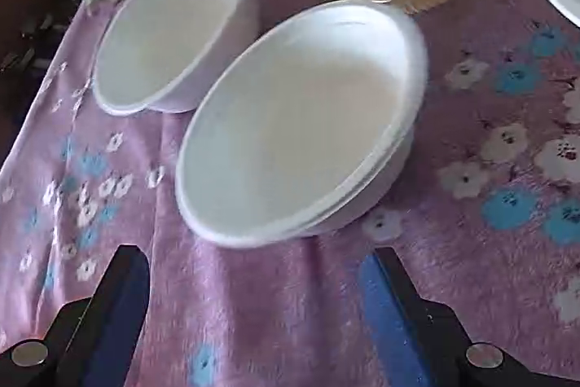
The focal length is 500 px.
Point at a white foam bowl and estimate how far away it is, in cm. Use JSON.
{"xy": [299, 139], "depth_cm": 26.2}
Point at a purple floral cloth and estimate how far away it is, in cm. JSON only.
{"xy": [579, 227], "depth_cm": 15.1}
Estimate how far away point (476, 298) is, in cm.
16.4
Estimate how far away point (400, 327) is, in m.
0.086
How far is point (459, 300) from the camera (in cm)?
16.8
